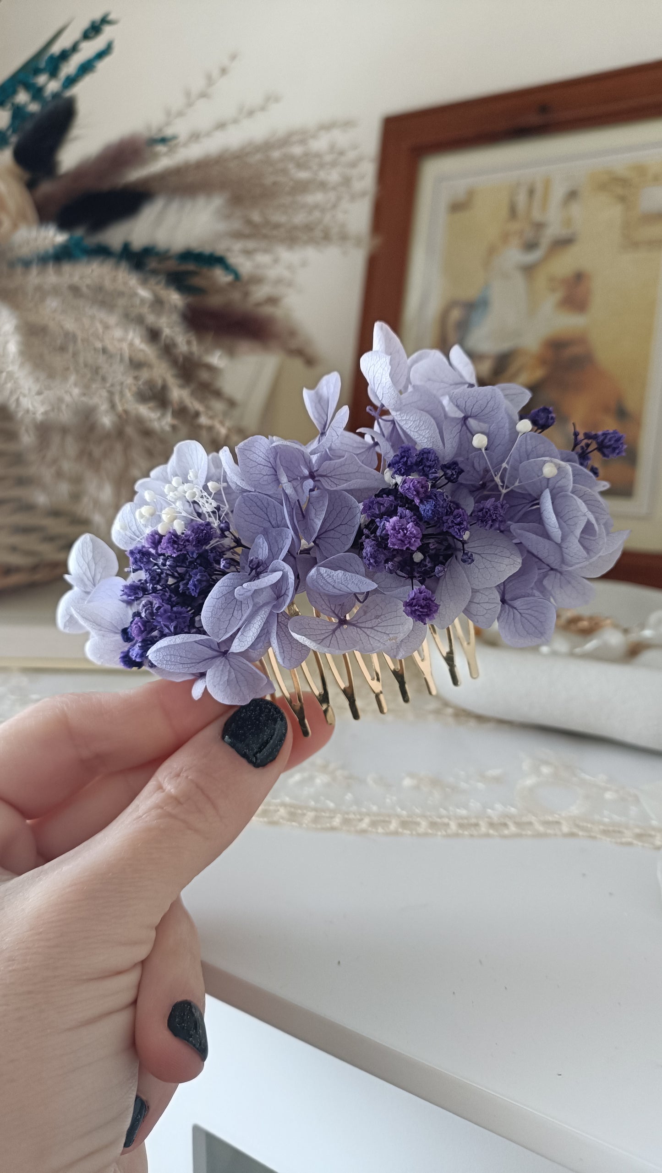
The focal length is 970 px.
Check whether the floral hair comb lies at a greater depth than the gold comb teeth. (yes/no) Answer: no
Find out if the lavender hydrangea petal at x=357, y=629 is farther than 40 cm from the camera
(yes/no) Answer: no
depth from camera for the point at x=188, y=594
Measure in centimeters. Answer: 20.7
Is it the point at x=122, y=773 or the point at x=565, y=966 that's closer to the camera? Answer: point at x=565, y=966
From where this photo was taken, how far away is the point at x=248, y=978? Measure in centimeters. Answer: 20.8
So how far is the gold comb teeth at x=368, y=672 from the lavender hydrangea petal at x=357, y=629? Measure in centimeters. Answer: 4.2
